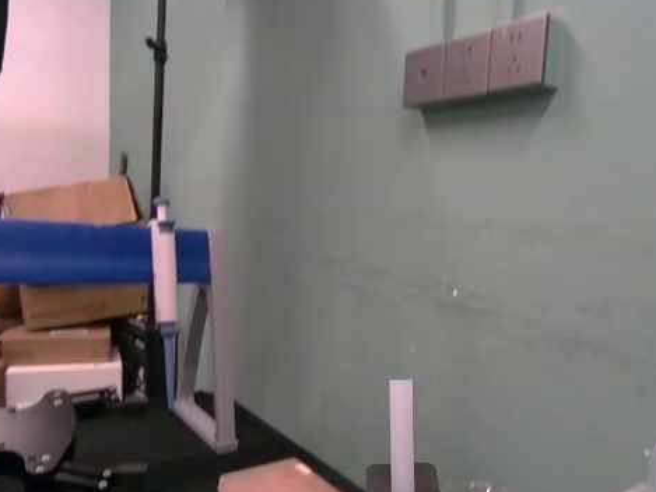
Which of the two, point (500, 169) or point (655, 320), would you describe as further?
point (500, 169)

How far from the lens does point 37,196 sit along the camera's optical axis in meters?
1.745

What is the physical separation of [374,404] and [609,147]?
604 millimetres

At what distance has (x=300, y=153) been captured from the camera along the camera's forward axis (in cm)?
123.6

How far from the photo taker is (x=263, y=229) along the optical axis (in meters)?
1.369

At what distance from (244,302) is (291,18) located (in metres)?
0.695

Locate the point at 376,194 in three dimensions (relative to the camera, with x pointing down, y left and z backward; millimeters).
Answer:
(-92, -91, -1012)

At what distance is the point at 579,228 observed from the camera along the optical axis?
67.5 centimetres

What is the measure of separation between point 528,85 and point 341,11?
52.3 centimetres

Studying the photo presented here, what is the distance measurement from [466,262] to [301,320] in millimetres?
495

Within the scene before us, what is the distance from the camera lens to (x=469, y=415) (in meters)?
0.814

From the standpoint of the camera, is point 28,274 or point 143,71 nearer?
point 28,274

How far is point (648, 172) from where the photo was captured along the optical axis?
0.607 m

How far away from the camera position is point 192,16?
5.831 ft

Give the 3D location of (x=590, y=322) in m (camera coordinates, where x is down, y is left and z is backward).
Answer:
(0.095, -0.327, -0.657)

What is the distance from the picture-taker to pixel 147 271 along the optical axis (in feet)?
2.201

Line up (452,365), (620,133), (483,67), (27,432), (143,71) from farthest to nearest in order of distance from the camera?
(143,71) > (452,365) > (483,67) > (620,133) > (27,432)
